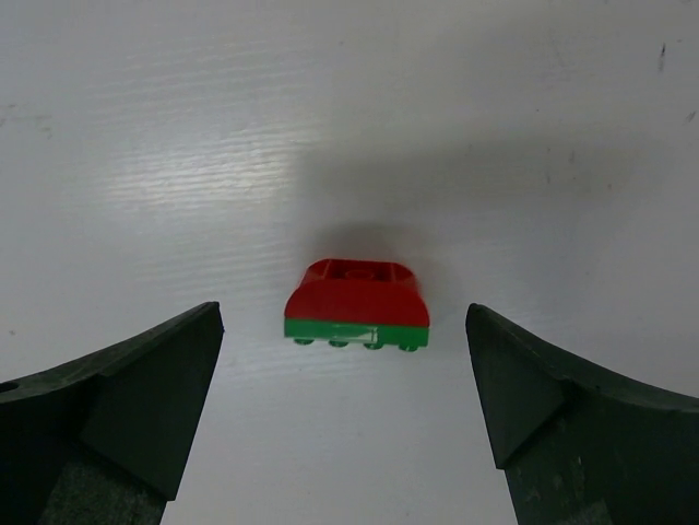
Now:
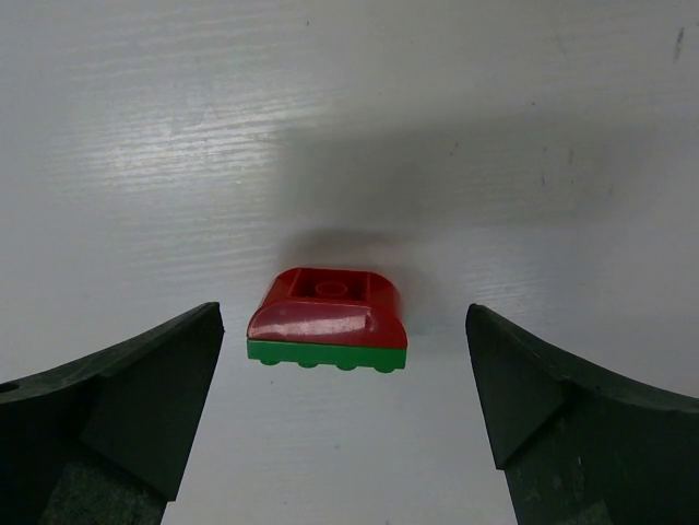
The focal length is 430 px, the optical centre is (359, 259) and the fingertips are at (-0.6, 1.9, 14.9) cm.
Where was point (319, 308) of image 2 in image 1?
[350, 290]
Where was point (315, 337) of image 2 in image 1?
[346, 316]
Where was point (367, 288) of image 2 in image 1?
[392, 274]
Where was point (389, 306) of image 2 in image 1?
[412, 289]
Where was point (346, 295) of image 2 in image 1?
[374, 279]
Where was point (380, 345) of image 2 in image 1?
[405, 323]
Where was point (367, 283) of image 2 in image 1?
[391, 271]
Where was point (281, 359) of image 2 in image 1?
[315, 337]
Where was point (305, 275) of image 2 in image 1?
[334, 264]
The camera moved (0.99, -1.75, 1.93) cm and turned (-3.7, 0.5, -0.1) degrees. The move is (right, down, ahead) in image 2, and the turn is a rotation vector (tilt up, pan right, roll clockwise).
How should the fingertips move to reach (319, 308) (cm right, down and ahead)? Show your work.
In image 1: (350, 290)
Lens distortion: small
Corrected for the turn = (350, 290) rotated by (3.7, -0.5, 0.1) degrees = (346, 262)
Disparity in y = 262 - 308 = -46 px
Pixels from centre = 262 - 259 = 3 px
Depth = (focal length * move down - pixels from centre * move ahead) / disparity = (430 * (-1.75) - 3 * 1.93) / (-46) = (-752.5 - 5.79) / (-46) = -758.29 / (-46) = 16.5 cm
Right of the camera = (x - centre x) * depth / focal length = (319 - 359) * 16.5 / 430 = -1.5 cm
Down from the camera = (y - centre y) * depth / focal length = (308 - 259) * 16.5 / 430 = 1.9 cm
From the fingertips = (right, down, depth) - fingertips = (-1.5, 1.9, 16.5) - (-0.6, 1.9, 14.9) = (-0.9, 0.0, 1.6) cm
Between the fingers? maybe
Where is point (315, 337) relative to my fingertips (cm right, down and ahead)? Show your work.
In image 1: (346, 316)
Lens distortion: small
Corrected for the turn = (346, 316) rotated by (3.7, -0.5, 0.1) degrees = (342, 288)
Disparity in y = 288 - 337 = -49 px
Pixels from centre = 288 - 259 = 29 px
Depth = (focal length * move down - pixels from centre * move ahead) / disparity = (430 * (-1.75) - 29 * 1.93) / (-49) = (-752.5 - 55.97) / (-49) = -808.47 / (-49) = 16.5 cm
Right of the camera = (x - centre x) * depth / focal length = (315 - 359) * 16.5 / 430 = -1.7 cm
Down from the camera = (y - centre y) * depth / focal length = (337 - 259) * 16.5 / 430 = 3.0 cm
From the fingertips = (right, down, depth) - fingertips = (-1.7, 3.0, 16.5) - (-0.6, 1.9, 14.9) = (-1.1, 1.1, 1.6) cm
Between the fingers? no
